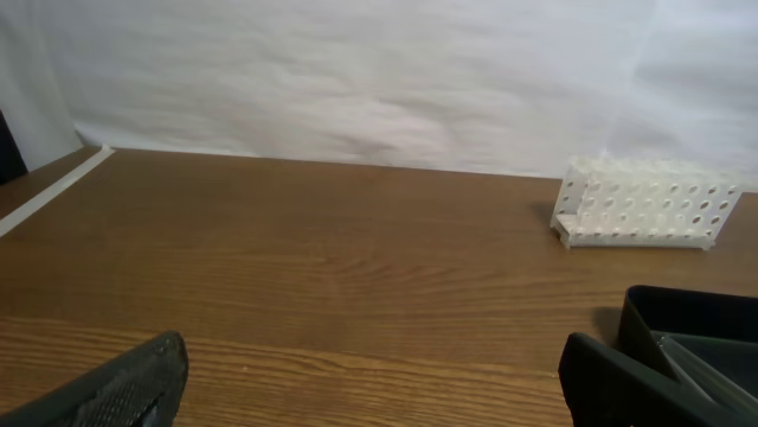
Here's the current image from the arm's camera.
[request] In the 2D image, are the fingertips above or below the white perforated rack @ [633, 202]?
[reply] Below
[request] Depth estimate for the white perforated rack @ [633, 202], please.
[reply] 0.423m
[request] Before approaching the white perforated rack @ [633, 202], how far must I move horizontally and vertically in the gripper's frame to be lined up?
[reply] Right by 0.270m / down by 0.103m
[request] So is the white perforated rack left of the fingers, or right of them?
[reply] Right
